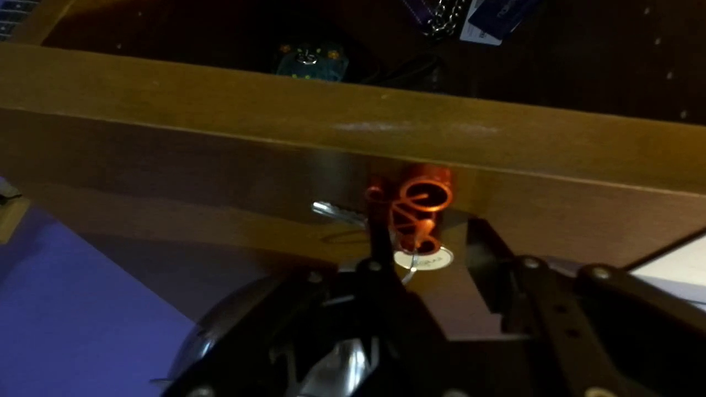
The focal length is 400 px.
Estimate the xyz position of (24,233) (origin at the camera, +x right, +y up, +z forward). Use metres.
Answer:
(-0.458, -0.046, 0.561)

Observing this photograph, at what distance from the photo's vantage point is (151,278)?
0.296 m

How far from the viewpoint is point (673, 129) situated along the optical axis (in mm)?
147

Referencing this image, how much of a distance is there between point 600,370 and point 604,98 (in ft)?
1.019

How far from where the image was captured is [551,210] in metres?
0.154

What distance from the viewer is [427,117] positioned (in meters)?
0.147

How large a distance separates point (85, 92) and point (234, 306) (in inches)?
5.03

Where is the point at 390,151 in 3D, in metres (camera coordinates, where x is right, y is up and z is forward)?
(0.012, 0.017, 0.140)

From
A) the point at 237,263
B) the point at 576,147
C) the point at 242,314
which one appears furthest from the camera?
the point at 237,263

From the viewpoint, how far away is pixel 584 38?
0.375 meters

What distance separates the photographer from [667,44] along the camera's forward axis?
25.3 centimetres

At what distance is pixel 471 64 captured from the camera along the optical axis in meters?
0.552

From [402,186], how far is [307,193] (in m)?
0.042

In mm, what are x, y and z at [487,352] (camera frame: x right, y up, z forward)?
(30, -34, 91)

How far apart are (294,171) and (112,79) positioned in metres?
0.076

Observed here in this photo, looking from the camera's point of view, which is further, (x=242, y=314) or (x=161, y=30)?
(x=161, y=30)

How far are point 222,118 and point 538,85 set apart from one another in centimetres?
44.9

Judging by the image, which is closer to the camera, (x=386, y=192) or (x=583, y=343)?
(x=583, y=343)

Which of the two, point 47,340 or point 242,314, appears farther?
point 47,340

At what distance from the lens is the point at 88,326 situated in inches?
19.86

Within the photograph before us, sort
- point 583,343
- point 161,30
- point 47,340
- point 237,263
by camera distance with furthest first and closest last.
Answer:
1. point 47,340
2. point 161,30
3. point 237,263
4. point 583,343

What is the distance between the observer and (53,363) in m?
0.482

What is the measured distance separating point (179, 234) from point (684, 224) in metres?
0.228
